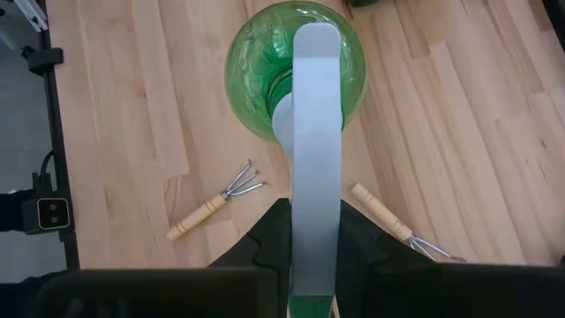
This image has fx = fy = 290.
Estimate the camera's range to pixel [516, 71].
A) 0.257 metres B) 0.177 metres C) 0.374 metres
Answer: C
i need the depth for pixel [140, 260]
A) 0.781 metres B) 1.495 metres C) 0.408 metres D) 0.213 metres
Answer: C
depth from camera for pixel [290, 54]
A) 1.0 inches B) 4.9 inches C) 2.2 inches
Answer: B
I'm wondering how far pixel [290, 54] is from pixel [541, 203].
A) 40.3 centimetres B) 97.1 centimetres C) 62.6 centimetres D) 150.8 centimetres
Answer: A
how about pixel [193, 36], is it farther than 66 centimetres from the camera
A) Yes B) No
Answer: B
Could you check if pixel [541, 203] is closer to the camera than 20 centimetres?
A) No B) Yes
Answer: A
